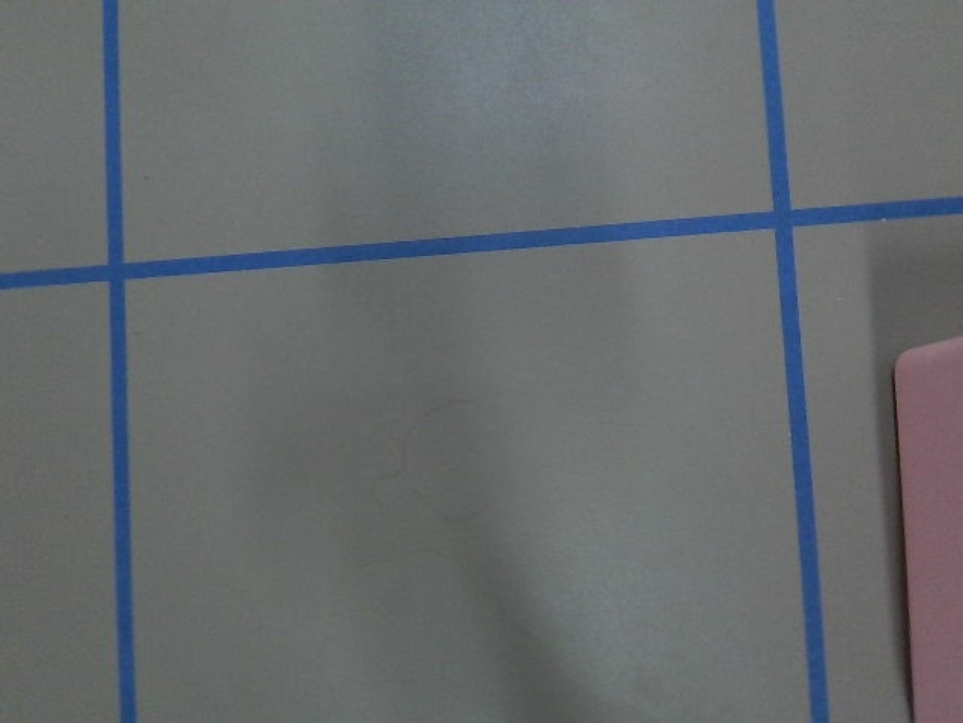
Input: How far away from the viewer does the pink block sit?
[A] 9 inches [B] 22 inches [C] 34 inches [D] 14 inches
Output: [D] 14 inches
